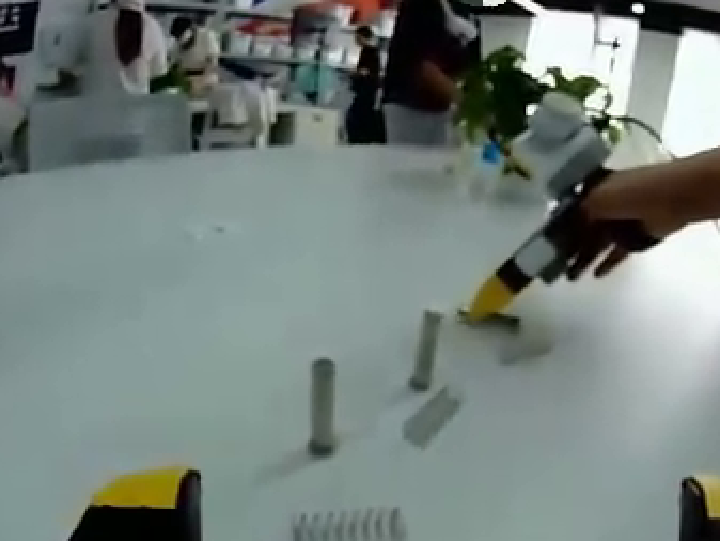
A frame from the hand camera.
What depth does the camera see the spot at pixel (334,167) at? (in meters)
The camera is 1.030 meters from the spot at pixel (334,167).
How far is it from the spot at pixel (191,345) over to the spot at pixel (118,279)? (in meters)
Best guess: 0.150 meters.
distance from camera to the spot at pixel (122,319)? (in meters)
Roughly 0.345 meters.
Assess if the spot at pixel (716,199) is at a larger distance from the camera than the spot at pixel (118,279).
No.
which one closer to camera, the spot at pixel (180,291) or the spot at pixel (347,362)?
The spot at pixel (347,362), it seems.
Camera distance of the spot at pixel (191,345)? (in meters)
I'd estimate 0.327 meters.
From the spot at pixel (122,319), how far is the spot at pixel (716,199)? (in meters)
I'd say 0.483 meters.
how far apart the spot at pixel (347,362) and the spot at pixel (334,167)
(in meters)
About 0.767 meters apart.
